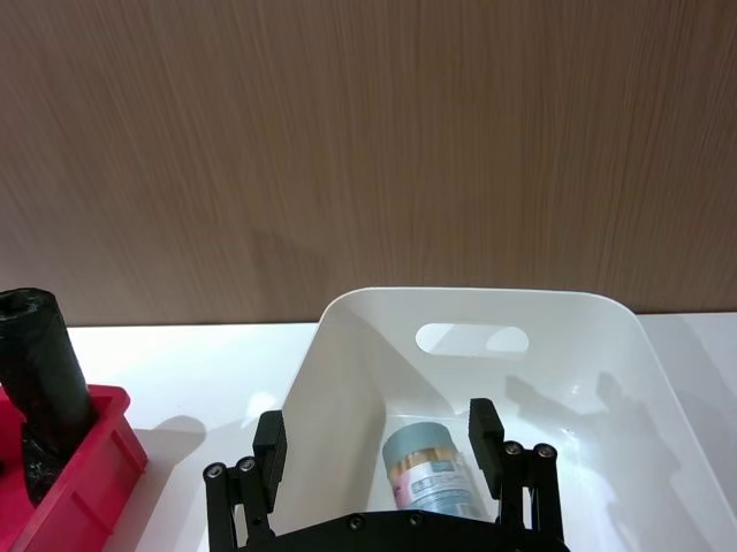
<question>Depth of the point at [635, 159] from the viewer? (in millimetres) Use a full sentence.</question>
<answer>The point at [635, 159] appears at a camera distance of 360 mm.</answer>
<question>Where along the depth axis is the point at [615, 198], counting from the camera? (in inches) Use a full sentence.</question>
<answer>Measured from the camera, the point at [615, 198] is 15.0 in away.</answer>
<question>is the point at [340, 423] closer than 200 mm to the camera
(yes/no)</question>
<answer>No</answer>
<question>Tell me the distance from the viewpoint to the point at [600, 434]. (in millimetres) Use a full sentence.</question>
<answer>The point at [600, 434] has a depth from the camera of 314 mm.</answer>
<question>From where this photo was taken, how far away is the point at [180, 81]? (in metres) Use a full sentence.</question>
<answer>The point at [180, 81] lies at roughly 0.364 m from the camera.</answer>
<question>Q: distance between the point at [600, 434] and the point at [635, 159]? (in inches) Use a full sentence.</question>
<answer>Measured in 3D, the distance from the point at [600, 434] to the point at [635, 159] is 8.5 in.</answer>
